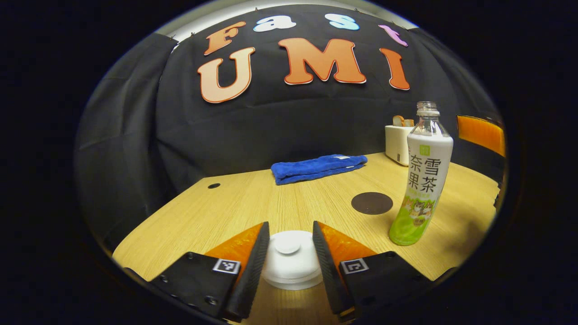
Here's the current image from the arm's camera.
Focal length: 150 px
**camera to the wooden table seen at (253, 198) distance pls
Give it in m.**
0.43

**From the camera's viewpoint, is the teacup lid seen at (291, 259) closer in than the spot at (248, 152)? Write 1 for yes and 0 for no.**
1

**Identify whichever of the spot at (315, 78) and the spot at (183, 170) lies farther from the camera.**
spot at (183, 170)

